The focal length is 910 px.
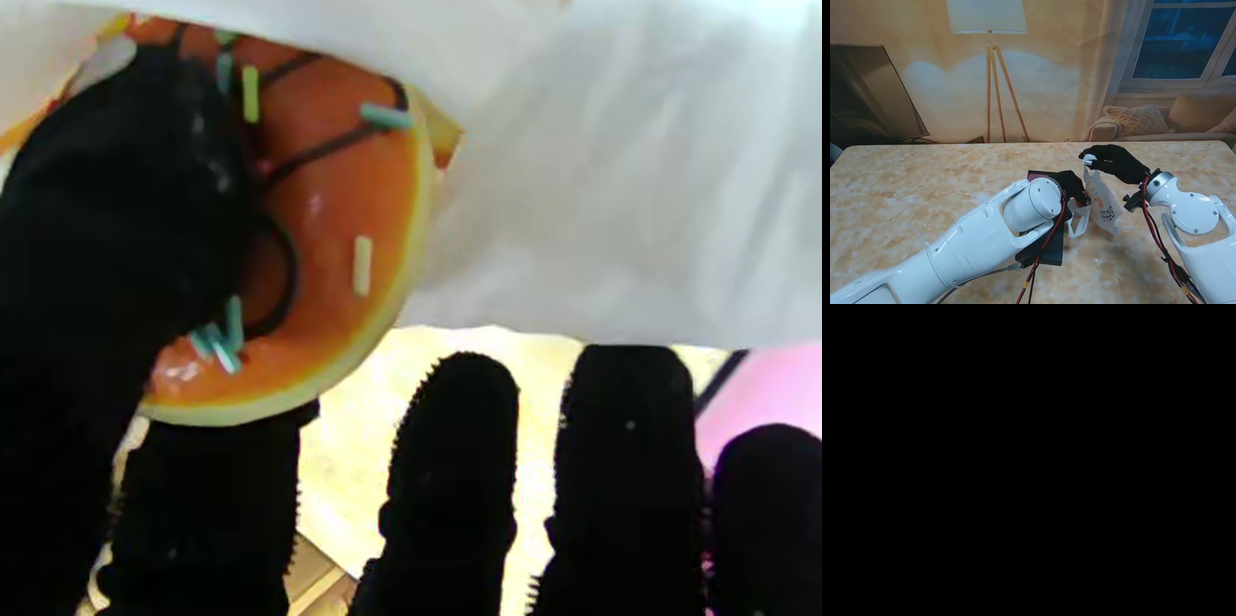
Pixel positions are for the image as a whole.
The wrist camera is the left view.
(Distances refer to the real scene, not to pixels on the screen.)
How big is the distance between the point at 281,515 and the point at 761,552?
0.060 metres

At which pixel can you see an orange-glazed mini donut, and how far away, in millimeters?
[297, 244], 102 millimeters

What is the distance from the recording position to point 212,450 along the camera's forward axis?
0.383ft

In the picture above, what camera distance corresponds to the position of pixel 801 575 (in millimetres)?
112

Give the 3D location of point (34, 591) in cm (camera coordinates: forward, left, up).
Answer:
(5.7, 2.5, -1.9)

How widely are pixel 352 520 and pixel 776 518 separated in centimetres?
34.5

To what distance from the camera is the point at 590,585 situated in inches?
4.60

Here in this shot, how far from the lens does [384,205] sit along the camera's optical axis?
0.338 ft

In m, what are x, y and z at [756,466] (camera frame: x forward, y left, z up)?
(0.117, -0.043, -0.020)

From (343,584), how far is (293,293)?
418 mm

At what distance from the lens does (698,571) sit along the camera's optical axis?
12.0cm

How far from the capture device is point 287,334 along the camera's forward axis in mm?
103

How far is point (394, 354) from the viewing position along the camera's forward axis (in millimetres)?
348

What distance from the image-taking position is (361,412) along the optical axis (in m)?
0.385
